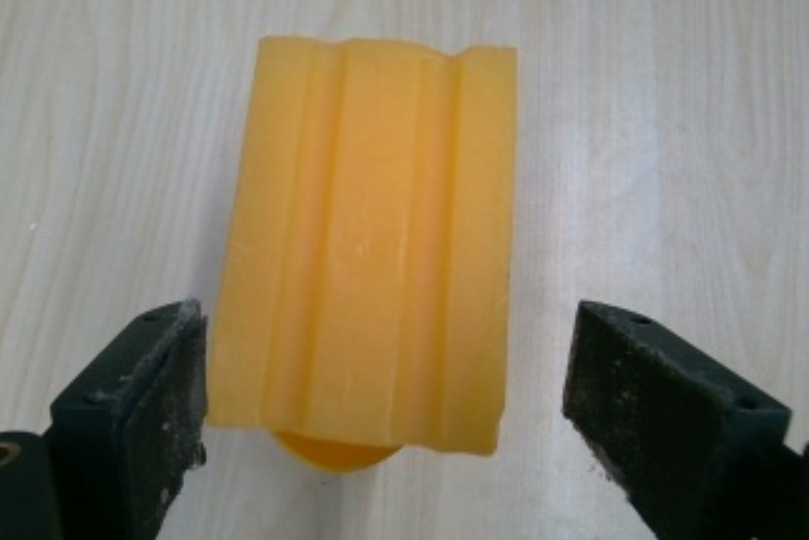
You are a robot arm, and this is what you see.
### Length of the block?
11.6 cm

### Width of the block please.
6.9 cm

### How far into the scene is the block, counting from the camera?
13.3 cm

